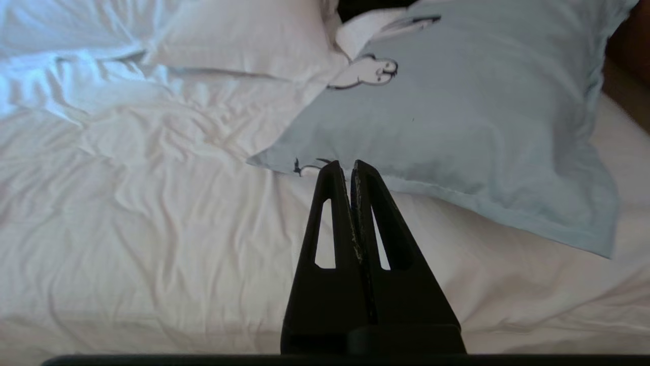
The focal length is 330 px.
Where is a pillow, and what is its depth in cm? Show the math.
Location: (254, 37)
Endpoints: (164, 30), (330, 42)
Apparent size = √((330 - 164)² + (42 - 30)²) = 166 px
Actual size ≈ 38.5 cm
Depth = focal length × actual size / apparent size = 330 × 38.5 / 166 = 76.5 cm
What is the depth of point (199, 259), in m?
0.468
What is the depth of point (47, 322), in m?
0.444
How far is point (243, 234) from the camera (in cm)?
48.8
